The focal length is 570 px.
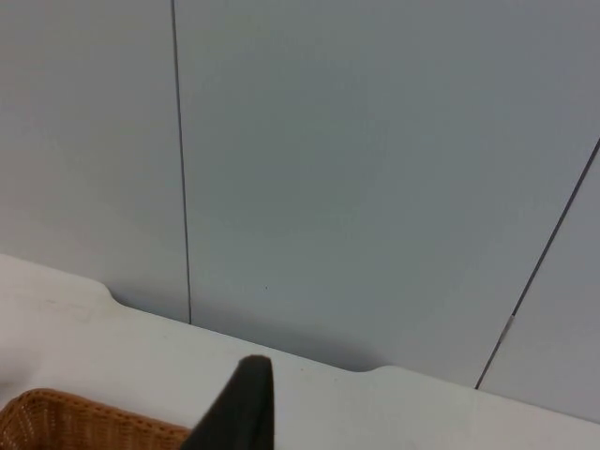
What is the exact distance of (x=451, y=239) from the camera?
2.024 feet

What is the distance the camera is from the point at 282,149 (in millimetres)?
609

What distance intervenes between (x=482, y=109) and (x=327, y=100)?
14.4 centimetres

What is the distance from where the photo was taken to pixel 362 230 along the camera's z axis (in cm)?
64.5

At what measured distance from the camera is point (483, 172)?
21.91 inches

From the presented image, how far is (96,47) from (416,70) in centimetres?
33.1

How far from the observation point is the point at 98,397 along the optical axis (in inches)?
27.37

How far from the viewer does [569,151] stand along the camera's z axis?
51.9cm

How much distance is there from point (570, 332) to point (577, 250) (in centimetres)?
11.9

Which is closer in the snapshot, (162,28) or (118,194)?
(162,28)

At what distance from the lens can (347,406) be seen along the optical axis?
71.9 centimetres

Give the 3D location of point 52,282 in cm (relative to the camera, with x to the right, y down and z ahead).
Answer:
(-35.8, 6.0, 83.5)

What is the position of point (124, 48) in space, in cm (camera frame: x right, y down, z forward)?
(-17.9, -19.8, 59.0)

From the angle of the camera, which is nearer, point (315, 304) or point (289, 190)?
point (289, 190)

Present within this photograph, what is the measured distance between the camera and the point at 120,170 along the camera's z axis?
2.288 ft

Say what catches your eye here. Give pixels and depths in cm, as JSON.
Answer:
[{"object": "basket", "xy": [75, 422], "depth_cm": 62.8}]

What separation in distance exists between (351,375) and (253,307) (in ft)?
0.523

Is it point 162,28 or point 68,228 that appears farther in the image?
point 68,228
